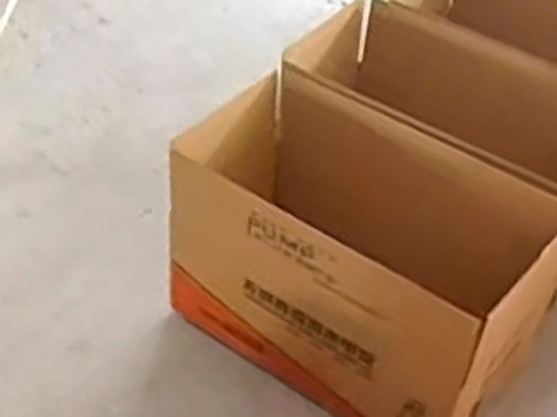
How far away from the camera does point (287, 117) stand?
1.05 meters

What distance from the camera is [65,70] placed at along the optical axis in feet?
4.51

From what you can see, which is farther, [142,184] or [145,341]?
[142,184]

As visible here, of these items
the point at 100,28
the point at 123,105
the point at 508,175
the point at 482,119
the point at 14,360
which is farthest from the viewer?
the point at 100,28

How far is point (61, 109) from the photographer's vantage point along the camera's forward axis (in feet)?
4.28

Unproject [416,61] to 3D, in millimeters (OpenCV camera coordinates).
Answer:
(157, -168, 1171)

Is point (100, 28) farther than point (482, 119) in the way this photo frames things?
Yes

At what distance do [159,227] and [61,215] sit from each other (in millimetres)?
122

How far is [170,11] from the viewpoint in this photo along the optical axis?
5.014ft

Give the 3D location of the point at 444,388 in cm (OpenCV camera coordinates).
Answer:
(14.2, 15.5, 87.4)

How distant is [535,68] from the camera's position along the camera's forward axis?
1070 millimetres

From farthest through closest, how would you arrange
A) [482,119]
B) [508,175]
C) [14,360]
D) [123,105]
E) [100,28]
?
[100,28] → [123,105] → [482,119] → [14,360] → [508,175]

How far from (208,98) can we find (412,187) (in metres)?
0.40

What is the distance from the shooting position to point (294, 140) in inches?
41.60

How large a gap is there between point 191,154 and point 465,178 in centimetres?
25.8

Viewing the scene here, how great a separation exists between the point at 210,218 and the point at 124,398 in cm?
20.9

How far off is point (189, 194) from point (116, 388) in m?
0.22

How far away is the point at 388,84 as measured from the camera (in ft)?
3.97

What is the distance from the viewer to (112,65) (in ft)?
4.59

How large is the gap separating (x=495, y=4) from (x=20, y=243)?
0.62 metres

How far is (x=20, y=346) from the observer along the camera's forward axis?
3.406ft

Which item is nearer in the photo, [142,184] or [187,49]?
[142,184]

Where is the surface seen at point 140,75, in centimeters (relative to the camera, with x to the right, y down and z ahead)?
(-18.9, -18.2, 139.3)
